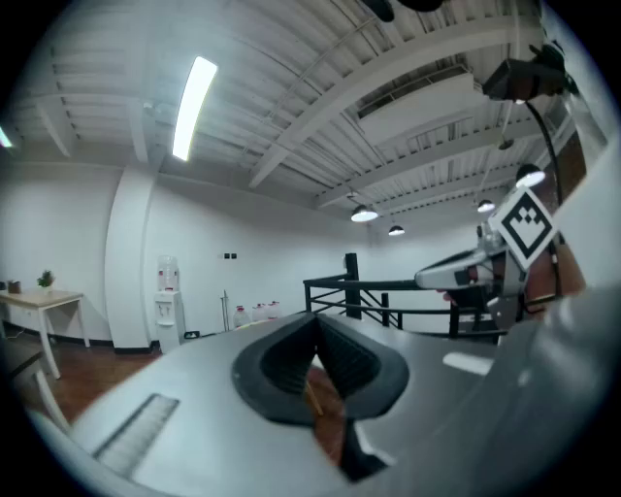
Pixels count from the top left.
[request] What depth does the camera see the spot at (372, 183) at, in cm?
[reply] Depth: 260.0 cm.
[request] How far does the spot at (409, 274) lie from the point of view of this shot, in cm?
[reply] The spot at (409, 274) sits about 495.7 cm away.
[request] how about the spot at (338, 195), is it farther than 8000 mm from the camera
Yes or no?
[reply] No
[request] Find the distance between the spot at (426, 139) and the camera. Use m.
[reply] Approximately 1.660 m.
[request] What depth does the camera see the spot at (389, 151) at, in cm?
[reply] The spot at (389, 151) sits about 207.1 cm away.
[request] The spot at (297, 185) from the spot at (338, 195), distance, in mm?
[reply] ~937 mm
